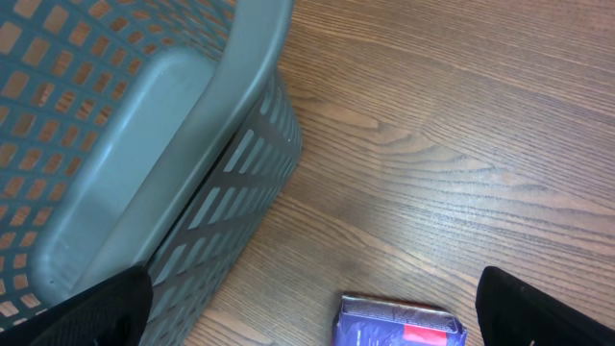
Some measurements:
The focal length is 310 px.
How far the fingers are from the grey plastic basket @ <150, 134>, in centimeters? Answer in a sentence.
The straight-line distance between the gripper tips and the grey plastic basket @ <150, 134> is 37.5cm.
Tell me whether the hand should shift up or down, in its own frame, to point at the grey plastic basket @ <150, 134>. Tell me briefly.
You'd move down.
